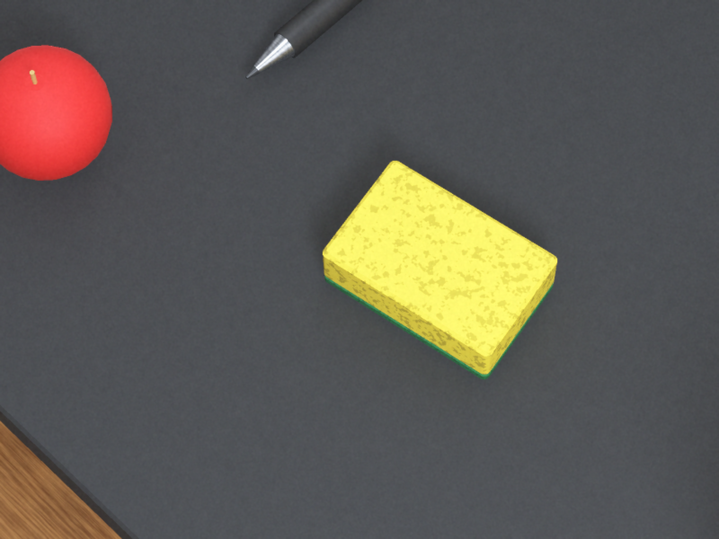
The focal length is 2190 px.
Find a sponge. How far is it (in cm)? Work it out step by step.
Location: (439, 269)
Endpoints: (351, 213), (526, 323)
Size in the image = √((526 − 351)² + (323 − 213)²) = 207 px
Physical size ≈ 10.5 cm
Distance = focal length × physical size / size in the image = 2190 × 10.5 / 207 = 111.1 cm
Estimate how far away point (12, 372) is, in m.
1.117
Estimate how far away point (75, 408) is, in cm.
110.8
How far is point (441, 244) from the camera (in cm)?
110.6
